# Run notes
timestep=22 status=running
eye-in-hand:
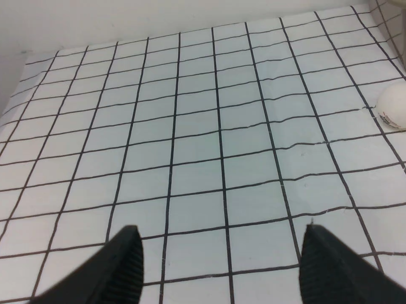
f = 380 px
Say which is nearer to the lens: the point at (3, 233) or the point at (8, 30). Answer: That would be the point at (3, 233).
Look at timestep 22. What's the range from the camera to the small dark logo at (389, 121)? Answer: Close to 13.1 inches.
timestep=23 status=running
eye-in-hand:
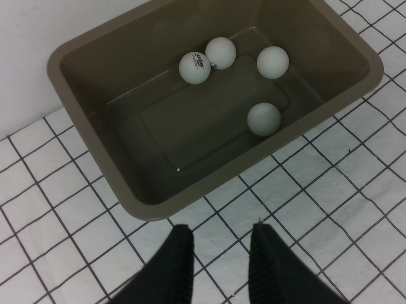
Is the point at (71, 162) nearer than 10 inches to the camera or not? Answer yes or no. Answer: no
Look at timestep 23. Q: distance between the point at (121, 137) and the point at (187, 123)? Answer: I get 3.3 inches.
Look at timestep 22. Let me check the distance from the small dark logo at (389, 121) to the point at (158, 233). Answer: Roughly 8.7 inches in a straight line.
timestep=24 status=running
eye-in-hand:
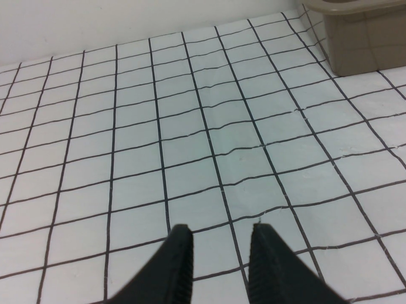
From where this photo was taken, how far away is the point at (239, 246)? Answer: I'd estimate 10.9 inches.
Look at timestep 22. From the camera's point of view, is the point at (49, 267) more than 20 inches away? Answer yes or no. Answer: no
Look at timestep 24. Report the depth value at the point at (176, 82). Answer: Roughly 18.0 inches.
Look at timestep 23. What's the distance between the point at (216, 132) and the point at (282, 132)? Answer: It's about 4.7 inches.
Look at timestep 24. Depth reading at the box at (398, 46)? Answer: 14.9 inches from the camera.
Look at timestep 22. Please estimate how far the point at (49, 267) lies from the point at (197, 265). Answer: I get 4.6 inches.
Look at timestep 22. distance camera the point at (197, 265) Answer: 10.8 inches or so.
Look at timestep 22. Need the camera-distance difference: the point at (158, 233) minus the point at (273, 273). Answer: by 1.7 inches
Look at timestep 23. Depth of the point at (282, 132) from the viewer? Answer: Maybe 14.6 inches.
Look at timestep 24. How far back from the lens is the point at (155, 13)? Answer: About 21.5 inches.
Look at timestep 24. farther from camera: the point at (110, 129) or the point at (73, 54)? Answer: The point at (73, 54) sits farther back.
